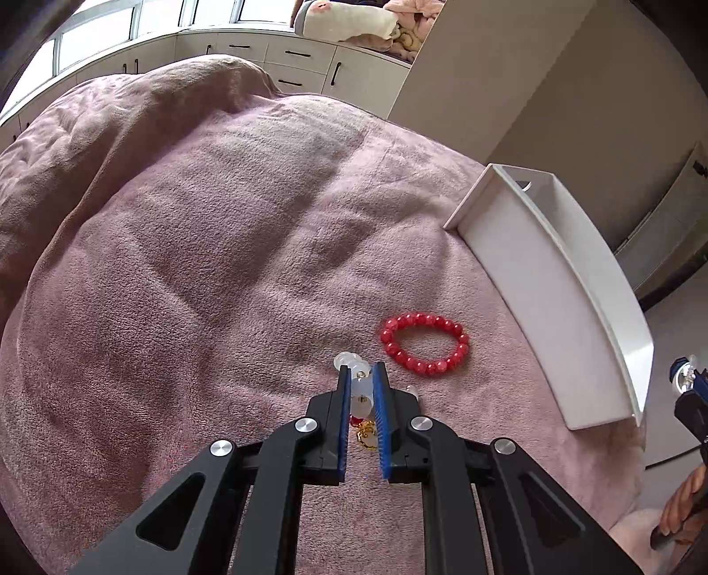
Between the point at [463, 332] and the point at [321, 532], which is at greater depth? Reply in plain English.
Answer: I'd go with the point at [463, 332].
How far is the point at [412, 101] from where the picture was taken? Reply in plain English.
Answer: The camera is 0.704 m from the point at [412, 101].
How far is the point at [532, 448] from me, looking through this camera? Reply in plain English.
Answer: Approximately 0.188 m.
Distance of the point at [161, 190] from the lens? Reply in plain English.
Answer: I'd estimate 0.170 m.
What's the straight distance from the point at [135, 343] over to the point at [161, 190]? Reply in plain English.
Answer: Somewhere around 0.131 m.
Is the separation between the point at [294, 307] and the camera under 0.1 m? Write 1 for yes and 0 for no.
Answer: 0
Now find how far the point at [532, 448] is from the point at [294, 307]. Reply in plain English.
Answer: Close to 0.245 m.
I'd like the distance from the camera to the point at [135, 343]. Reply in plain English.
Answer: Looks like 0.127 m.
